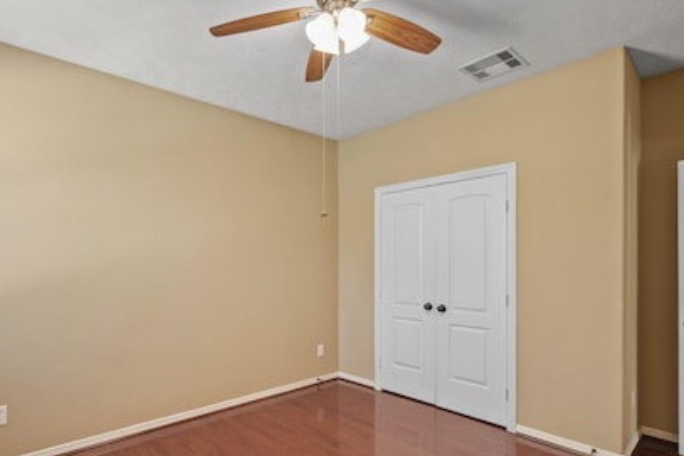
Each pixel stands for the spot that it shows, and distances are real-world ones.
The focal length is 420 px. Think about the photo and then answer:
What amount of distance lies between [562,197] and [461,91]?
109 cm

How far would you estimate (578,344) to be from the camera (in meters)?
2.94

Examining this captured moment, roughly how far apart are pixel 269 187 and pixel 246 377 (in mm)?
1735

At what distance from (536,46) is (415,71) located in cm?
72

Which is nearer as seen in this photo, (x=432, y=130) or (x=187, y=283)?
(x=187, y=283)

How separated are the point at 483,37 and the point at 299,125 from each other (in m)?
1.87

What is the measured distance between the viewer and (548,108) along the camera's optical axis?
125 inches

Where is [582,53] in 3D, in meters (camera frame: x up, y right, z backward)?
(1.07, 1.47, -2.93)

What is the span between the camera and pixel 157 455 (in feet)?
8.12

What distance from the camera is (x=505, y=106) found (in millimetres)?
3394

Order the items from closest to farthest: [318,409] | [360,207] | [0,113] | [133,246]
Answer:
1. [0,113]
2. [133,246]
3. [318,409]
4. [360,207]

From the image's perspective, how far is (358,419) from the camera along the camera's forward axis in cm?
325

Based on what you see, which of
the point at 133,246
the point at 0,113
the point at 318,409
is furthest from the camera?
the point at 318,409

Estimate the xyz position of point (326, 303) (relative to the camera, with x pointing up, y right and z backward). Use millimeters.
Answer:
(-812, -193, -4331)

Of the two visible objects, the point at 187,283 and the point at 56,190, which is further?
the point at 187,283

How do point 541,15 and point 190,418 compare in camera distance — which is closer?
point 541,15

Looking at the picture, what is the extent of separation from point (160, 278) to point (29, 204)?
98 cm

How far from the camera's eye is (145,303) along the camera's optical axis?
288 centimetres

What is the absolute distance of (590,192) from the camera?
9.73 ft

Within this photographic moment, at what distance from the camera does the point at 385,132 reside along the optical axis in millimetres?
4171

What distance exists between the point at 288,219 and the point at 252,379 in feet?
5.00

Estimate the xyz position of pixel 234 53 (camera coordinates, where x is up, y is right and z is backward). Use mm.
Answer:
(1084, -699, -2648)

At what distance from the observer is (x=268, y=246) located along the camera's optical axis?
12.5 ft
